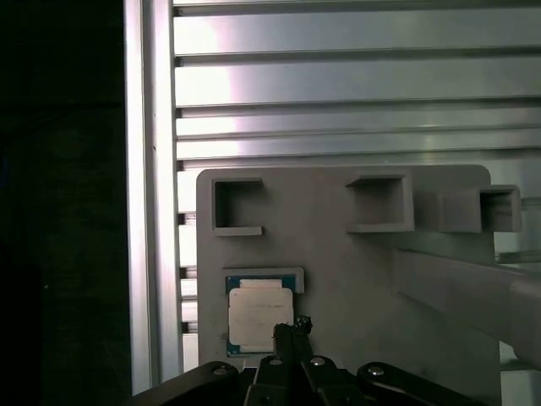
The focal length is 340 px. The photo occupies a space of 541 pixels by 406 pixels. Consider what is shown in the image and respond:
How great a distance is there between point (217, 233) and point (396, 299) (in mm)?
139

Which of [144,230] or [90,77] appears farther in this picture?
[90,77]

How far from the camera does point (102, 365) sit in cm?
105.4

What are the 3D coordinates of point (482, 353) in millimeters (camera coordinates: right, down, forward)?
(156, 107, 242)

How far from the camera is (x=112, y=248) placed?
1.07m

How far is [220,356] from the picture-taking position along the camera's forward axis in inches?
9.06

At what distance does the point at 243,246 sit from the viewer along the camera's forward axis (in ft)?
0.80

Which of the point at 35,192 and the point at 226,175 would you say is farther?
the point at 35,192

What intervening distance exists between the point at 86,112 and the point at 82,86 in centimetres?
8.6

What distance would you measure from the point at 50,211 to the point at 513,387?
48.41 inches

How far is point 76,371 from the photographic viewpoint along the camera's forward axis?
1.05 metres

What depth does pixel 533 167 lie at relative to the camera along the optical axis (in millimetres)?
254

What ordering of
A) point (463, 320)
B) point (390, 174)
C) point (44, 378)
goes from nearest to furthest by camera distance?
point (463, 320), point (390, 174), point (44, 378)

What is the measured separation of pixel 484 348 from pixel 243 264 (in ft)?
0.61

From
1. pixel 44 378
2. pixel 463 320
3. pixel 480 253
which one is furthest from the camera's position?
pixel 44 378

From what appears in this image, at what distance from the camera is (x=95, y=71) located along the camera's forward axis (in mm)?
1096

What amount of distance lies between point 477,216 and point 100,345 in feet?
3.83

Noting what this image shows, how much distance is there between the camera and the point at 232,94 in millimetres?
253

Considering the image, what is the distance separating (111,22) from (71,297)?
2.992 feet

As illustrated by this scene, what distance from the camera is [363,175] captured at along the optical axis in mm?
207

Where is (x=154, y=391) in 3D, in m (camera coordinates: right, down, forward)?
(-0.033, 0.053, 0.096)

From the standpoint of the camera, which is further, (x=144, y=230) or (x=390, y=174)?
(x=144, y=230)

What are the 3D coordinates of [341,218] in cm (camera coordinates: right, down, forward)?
(5.2, 0.8, 24.3)
